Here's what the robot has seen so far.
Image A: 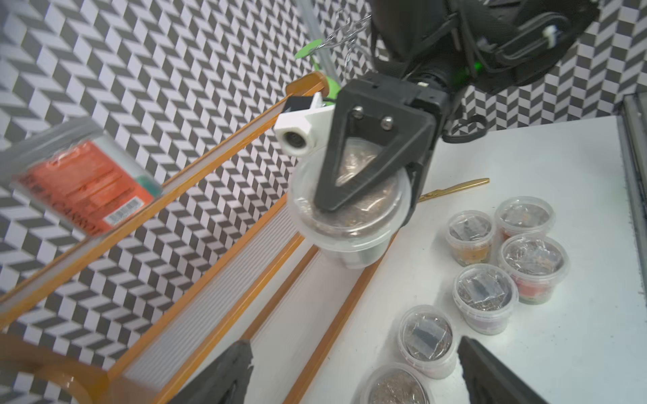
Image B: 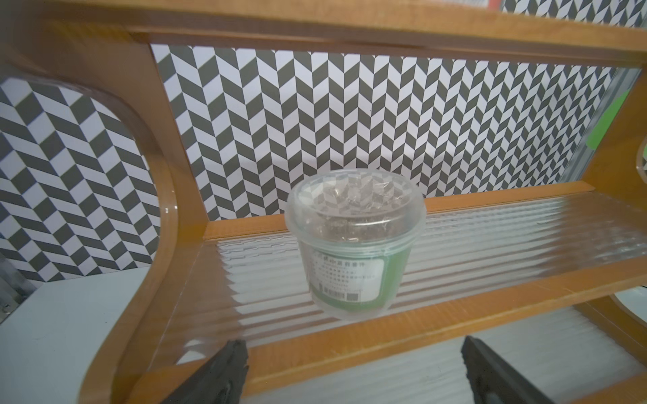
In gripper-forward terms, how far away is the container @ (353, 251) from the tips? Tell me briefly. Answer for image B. 2.2 cm ahead.
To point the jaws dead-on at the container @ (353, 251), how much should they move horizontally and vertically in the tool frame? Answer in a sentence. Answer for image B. The offset is 0.5 cm to the right and 2.9 cm up.
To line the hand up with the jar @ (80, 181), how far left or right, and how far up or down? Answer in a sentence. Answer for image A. 24.1 cm to the left and 2.2 cm up should do it.
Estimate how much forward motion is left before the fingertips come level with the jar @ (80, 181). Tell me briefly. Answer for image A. About 13.7 cm, forward only.
